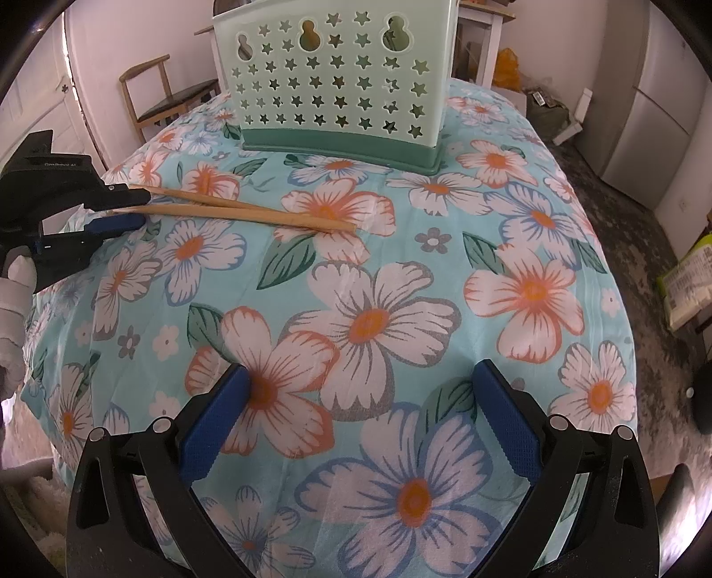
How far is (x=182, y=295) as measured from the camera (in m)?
0.120

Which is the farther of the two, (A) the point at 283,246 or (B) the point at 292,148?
(B) the point at 292,148

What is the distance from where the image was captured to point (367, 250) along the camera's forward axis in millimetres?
136

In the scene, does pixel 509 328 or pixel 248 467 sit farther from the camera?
pixel 509 328

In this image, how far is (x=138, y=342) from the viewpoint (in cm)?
10.4

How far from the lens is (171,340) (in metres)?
0.106

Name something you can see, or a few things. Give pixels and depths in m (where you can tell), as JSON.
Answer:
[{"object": "wooden chair", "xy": [165, 98]}, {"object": "fridge", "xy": [659, 111]}, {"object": "chopsticks", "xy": [249, 211], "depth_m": 0.147}]

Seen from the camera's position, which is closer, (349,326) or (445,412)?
(445,412)

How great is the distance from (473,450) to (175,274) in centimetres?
16.7

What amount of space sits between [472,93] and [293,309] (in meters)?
0.371

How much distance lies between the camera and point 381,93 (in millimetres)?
146

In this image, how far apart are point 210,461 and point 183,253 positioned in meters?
0.120

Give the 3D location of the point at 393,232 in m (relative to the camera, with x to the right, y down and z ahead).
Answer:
(0.016, -0.032, 0.143)

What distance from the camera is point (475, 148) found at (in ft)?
0.638

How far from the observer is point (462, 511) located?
70 mm

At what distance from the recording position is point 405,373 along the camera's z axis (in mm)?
102

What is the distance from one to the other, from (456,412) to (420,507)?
39 millimetres

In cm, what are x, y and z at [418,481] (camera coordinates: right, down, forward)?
(1.9, 6.6, 7.8)
